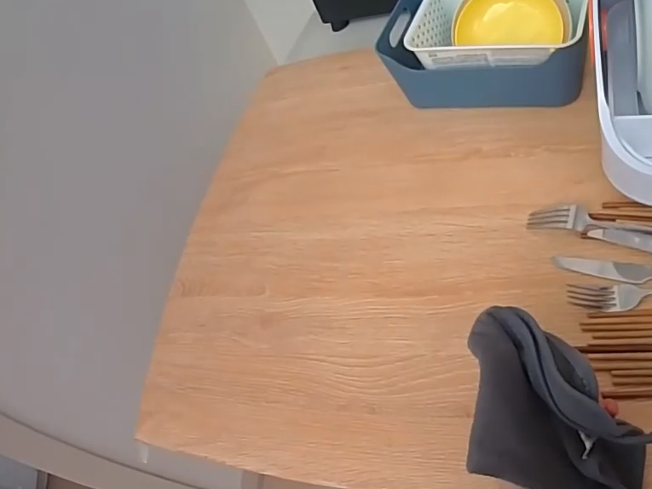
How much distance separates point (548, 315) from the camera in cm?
42.1

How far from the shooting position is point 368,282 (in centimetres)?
54.0

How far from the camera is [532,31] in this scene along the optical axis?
0.550 m

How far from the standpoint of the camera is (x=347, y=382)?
488 mm

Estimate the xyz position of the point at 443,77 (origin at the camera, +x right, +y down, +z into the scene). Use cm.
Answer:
(12.7, -19.4, 58.2)

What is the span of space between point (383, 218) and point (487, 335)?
24.8 cm

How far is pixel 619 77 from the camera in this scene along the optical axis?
464 mm

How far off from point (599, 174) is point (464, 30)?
0.253m

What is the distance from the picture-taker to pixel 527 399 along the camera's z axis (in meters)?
0.321

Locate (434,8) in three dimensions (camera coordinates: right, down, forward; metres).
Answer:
(0.113, -0.295, 0.610)

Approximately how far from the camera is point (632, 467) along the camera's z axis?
11.93 inches

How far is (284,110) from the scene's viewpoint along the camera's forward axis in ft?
2.494

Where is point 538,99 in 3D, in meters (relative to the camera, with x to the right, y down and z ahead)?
(0.230, -0.167, 0.540)

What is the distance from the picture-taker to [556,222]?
0.465 meters
